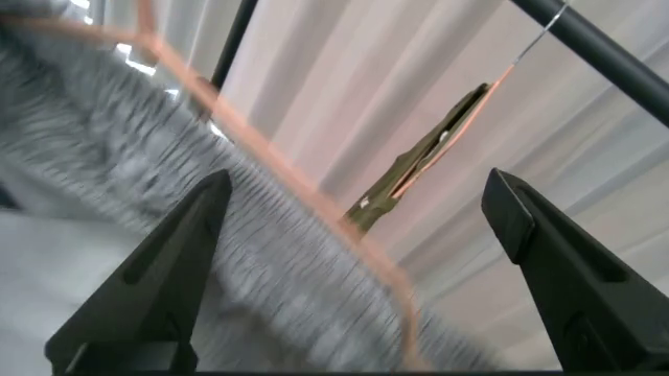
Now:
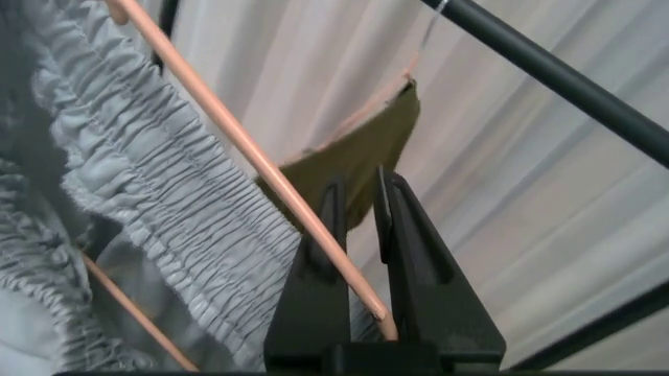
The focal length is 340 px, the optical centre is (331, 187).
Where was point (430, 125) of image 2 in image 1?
[481, 136]
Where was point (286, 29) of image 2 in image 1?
[346, 23]
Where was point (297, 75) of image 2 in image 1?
[350, 70]
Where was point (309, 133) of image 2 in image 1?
[355, 129]
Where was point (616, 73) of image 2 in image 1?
out of view
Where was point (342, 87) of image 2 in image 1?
[395, 87]
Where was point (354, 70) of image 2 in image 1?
[410, 71]
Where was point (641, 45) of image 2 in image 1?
out of view
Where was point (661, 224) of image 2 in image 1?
out of view
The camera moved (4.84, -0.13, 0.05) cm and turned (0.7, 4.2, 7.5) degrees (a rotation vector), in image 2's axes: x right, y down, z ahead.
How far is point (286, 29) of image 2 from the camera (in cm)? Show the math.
In image 1: (346, 23)
Lens distortion: small
With the camera's turn undone = (346, 23) rotated by (-0.7, -4.2, -7.5) degrees = (300, 29)
Parallax in x = 300 - 286 = 14 px
Pixels from centre = 300 - 331 = -31 px
Depth = (focal length * move right - pixels from centre * move ahead) / parallax = (340 * 4.84 - (-31) * 0.05) / 14 = (1645.6 - (-1.55)) / 14 = 1647.15 / 14 = 117.7 cm
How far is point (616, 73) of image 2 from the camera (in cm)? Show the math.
In image 1: out of view, so can't triangulate
Estimated depth: about 80.3 cm
